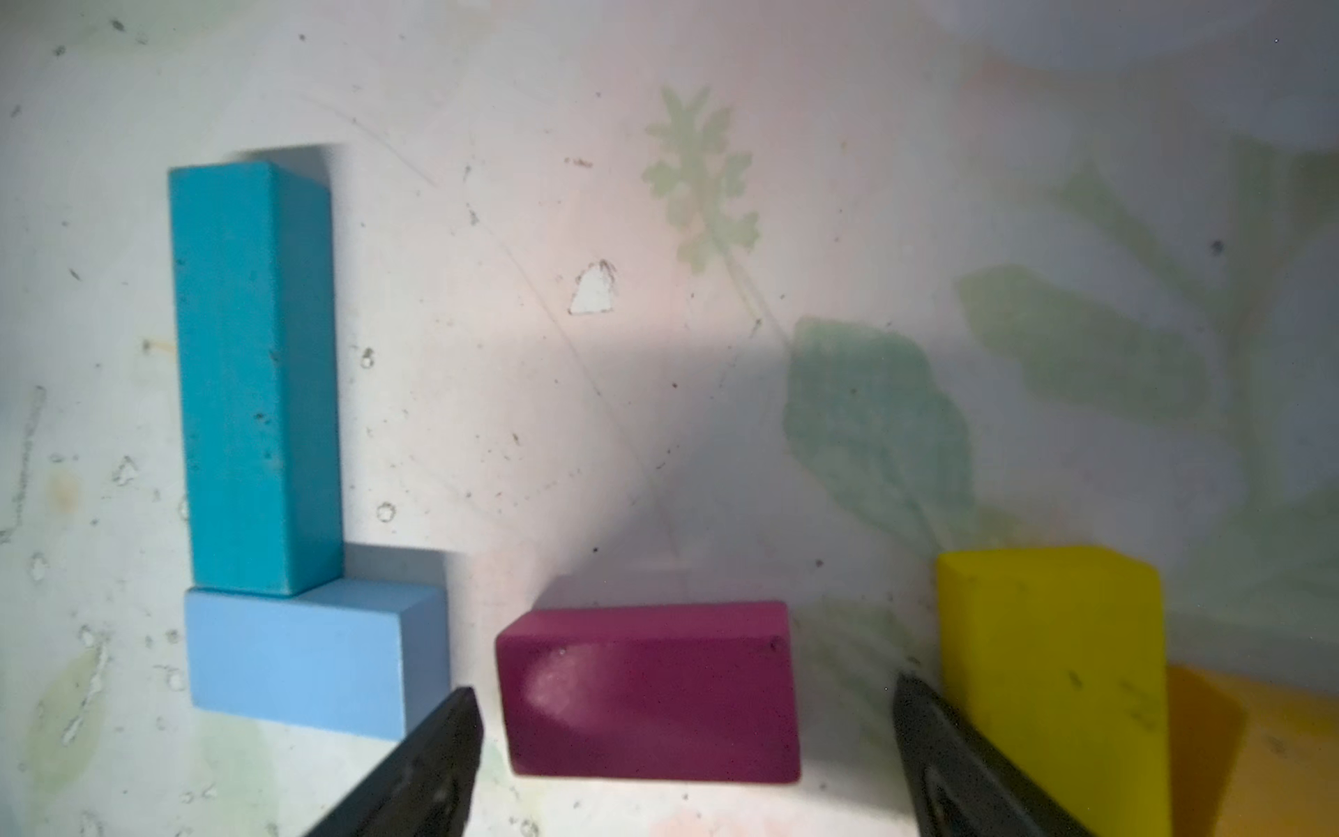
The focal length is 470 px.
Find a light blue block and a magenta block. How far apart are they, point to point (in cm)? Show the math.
Light blue block: at (296, 651), depth ≈ 10.4 cm
Magenta block: at (648, 692), depth ≈ 9.0 cm
Gap in the image plane ≈ 7.9 cm
Depth gap = 10.4 − 9.0 = 1.4 cm
Total distance = √(gap in the image plane² + depth gap²) = √(7.9² + 1.4²) = 8.0 cm
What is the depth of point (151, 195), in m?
0.125
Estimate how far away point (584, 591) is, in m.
0.106
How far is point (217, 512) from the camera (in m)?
0.107
